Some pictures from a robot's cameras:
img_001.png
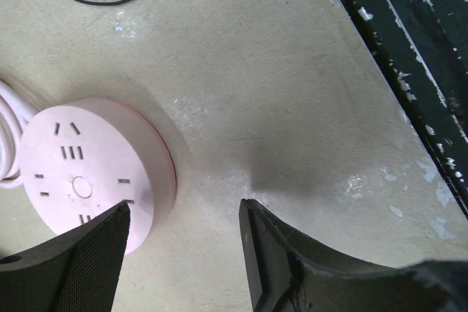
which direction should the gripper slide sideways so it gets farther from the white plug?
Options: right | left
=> right
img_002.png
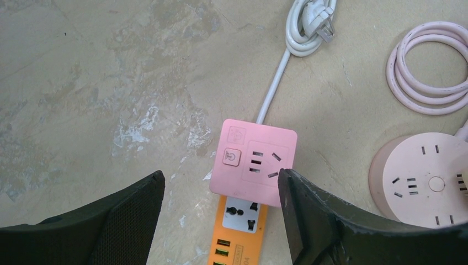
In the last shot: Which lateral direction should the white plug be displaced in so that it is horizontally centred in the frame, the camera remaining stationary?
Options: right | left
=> left
